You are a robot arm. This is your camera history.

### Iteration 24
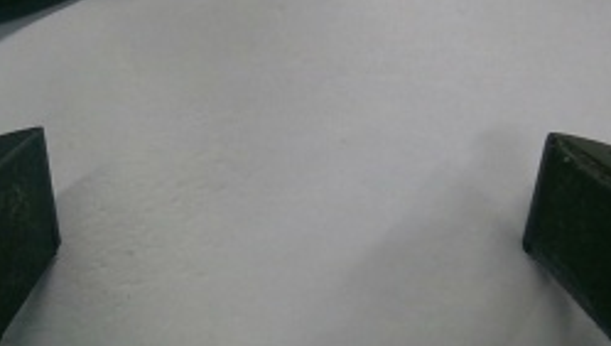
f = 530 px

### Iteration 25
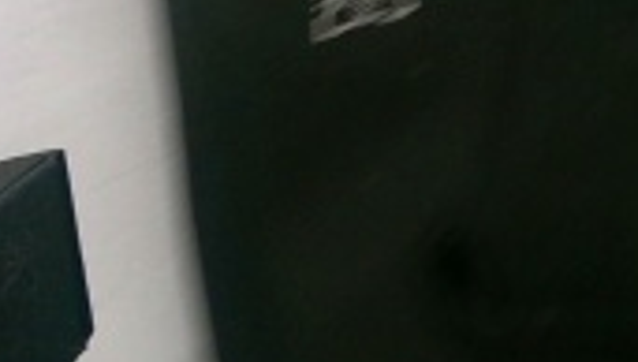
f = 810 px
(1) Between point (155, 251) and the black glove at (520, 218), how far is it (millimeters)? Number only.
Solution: 78
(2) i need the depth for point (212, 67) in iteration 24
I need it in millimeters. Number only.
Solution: 115
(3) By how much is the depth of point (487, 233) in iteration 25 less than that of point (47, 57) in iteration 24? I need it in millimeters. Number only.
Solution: 28
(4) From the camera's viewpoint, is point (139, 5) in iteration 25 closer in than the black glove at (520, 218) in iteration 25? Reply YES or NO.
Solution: NO
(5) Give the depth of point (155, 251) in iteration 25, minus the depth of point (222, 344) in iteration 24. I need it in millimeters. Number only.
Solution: 52
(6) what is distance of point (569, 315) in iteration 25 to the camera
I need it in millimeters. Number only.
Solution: 78
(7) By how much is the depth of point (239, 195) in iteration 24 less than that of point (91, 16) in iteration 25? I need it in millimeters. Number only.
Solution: 58
